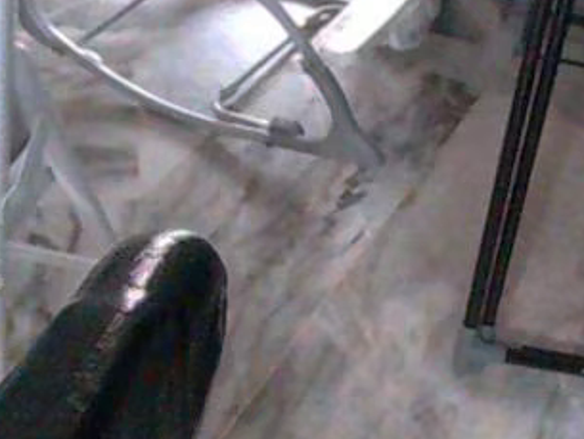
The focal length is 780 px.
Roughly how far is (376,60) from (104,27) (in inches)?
16.82

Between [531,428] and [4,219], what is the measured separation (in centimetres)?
57.7

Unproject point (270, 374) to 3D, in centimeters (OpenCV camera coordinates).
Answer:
(-2.2, 17.2, 86.8)

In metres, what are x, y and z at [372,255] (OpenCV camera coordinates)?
(0.103, 0.046, 0.980)

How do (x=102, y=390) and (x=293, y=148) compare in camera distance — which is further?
(x=293, y=148)

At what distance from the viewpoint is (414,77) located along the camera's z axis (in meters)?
1.230

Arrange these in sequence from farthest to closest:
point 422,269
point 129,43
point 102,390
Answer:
point 129,43, point 422,269, point 102,390

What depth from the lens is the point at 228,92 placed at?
1.170 metres

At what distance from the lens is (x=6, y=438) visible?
64 mm

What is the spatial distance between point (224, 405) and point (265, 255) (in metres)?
0.208

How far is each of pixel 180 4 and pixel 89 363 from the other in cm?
133.5

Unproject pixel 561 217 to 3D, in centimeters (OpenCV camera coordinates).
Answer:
(36.9, -0.3, 102.6)

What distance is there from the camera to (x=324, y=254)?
982mm

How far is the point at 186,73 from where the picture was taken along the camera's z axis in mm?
1221

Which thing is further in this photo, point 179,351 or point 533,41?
point 533,41

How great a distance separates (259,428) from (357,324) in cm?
16.9

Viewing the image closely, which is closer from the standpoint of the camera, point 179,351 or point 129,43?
point 179,351

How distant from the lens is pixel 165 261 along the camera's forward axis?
0.293 feet

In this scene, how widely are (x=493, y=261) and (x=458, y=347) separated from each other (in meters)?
0.151

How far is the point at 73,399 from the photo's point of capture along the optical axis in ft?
0.218

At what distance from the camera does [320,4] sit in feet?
4.420

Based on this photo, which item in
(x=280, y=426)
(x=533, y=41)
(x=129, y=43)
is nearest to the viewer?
(x=533, y=41)

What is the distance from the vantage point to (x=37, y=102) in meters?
0.530
